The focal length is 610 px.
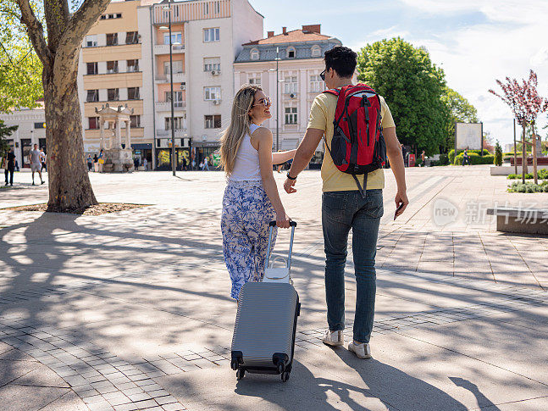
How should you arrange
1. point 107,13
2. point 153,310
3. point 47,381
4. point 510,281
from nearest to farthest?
1. point 47,381
2. point 153,310
3. point 510,281
4. point 107,13

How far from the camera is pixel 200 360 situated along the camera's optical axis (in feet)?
13.3

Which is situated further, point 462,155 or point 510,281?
point 462,155

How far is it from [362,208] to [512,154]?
61.6m

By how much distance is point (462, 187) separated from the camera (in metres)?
22.0

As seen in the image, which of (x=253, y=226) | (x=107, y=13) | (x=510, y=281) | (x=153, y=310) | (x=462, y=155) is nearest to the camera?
(x=253, y=226)

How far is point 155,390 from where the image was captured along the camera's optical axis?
353 cm

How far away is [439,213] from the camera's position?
13.5 metres

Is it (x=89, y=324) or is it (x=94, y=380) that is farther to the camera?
(x=89, y=324)

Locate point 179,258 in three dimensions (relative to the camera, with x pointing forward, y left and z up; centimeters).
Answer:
(820, 125, -71)

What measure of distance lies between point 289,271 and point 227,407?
36.8 inches

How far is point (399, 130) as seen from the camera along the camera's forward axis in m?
57.4

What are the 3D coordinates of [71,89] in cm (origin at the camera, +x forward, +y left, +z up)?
(1407, 460, 264)

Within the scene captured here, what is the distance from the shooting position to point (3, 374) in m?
3.82

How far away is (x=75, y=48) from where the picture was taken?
530 inches

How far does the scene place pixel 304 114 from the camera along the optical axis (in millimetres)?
62751

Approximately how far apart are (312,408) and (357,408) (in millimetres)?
234

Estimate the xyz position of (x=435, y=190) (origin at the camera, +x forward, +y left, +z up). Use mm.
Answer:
(21091, -5573, 526)

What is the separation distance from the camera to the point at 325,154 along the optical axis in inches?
162

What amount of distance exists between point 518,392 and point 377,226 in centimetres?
130

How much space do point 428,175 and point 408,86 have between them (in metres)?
28.3

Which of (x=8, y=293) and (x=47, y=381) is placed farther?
(x=8, y=293)

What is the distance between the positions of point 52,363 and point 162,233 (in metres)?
6.87
